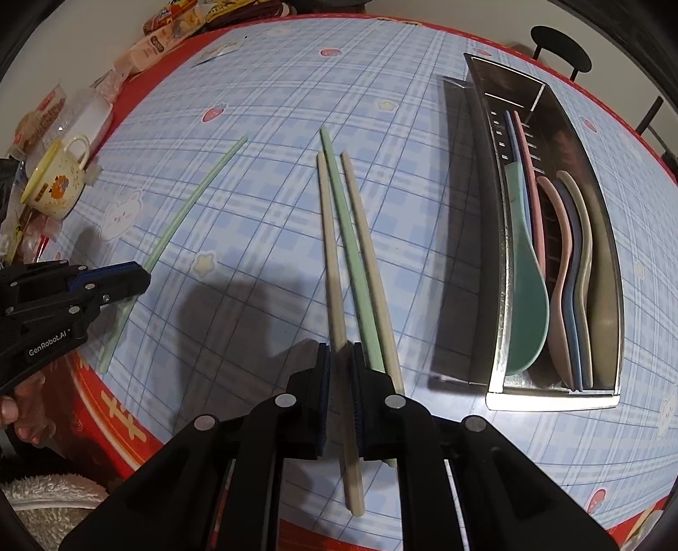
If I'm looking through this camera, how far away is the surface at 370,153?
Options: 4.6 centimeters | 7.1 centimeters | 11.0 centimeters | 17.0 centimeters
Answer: 17.0 centimeters
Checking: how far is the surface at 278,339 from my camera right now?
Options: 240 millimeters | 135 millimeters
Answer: 135 millimeters
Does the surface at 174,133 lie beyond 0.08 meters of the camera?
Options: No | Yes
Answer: Yes
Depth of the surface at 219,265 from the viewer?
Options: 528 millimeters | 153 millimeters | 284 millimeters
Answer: 153 millimeters
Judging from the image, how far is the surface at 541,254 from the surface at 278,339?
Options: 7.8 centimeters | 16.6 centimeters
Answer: 16.6 centimeters
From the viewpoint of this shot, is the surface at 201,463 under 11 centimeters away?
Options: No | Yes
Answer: Yes
